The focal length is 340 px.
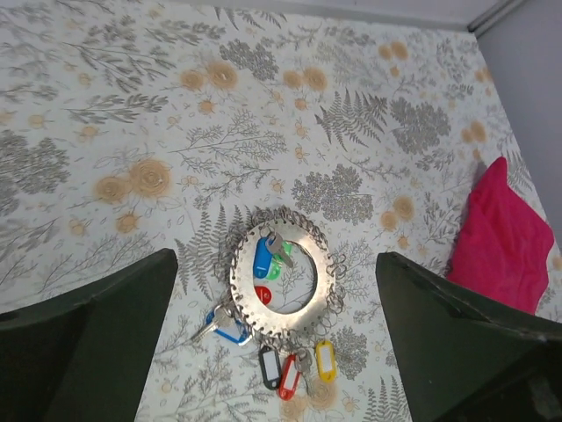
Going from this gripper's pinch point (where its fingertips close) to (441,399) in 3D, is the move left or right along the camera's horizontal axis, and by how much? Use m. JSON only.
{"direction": "right", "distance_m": 0.047}

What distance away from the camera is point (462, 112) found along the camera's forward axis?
2.152ft

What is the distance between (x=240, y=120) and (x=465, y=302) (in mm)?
399

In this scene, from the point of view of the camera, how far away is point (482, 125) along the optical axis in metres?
0.675

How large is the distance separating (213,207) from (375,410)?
1.051 feet

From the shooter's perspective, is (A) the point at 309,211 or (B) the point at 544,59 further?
(B) the point at 544,59

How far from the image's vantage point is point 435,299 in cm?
9.7

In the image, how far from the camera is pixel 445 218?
0.561 m

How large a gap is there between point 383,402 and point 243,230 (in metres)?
0.281

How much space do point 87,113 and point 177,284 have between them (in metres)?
0.209

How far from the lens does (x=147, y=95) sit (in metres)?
0.400

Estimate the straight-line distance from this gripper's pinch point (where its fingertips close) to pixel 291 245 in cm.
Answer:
28.1

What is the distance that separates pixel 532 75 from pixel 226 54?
2.157 feet

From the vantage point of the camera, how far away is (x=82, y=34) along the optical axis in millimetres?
386

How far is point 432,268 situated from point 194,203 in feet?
1.205

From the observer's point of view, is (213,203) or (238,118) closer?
(213,203)

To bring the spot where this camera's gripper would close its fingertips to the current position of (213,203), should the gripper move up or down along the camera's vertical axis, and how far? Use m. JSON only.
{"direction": "up", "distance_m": 0.033}

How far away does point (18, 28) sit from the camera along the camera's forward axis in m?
0.360

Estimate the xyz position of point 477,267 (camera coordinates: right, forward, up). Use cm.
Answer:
(30.4, 53.1, -8.1)

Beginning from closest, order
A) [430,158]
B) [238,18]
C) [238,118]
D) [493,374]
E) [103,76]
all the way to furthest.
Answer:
[493,374], [103,76], [238,118], [238,18], [430,158]

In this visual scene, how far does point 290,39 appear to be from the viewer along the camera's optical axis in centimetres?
51.7

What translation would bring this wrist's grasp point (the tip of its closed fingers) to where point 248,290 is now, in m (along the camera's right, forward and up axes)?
(-0.036, 0.237, -0.066)

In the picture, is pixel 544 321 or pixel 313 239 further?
pixel 313 239

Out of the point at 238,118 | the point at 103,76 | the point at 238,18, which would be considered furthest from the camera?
the point at 238,18

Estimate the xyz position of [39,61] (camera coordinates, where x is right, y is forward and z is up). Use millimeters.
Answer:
(-260, 360, 165)

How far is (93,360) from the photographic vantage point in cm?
8.6

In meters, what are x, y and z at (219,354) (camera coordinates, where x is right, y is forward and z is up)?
(-0.068, 0.363, -0.148)
